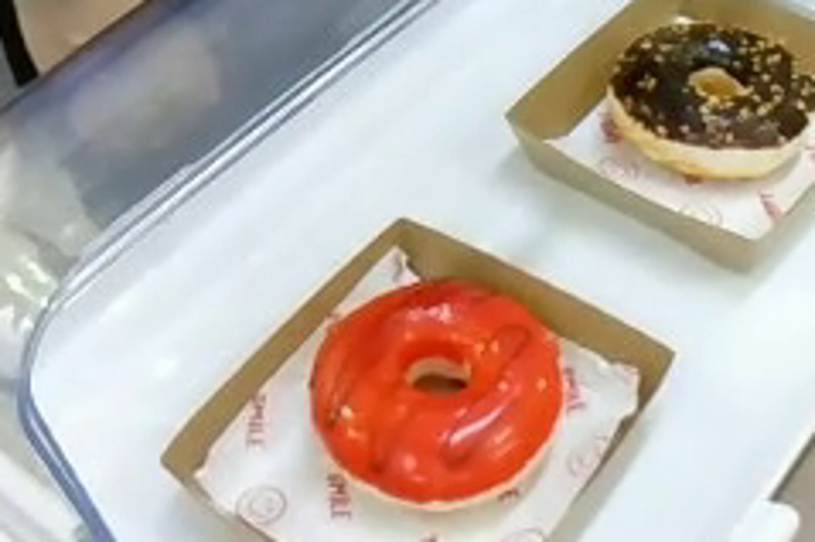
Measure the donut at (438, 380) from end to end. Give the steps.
Real size: about 8.9 cm
Edges: (312, 395), (560, 395)
Size in pixels = 560 - 312 = 248 px
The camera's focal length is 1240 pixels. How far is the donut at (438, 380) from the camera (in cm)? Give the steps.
Distance from the camera = focal length * real size / size in pixels = 1240 * 8.9 / 248 = 44.5 cm
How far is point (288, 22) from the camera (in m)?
0.34
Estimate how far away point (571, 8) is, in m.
0.63
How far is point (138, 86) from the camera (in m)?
0.33
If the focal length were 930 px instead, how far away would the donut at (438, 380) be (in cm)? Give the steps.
Distance from the camera = focal length * real size / size in pixels = 930 * 8.9 / 248 = 33.4 cm
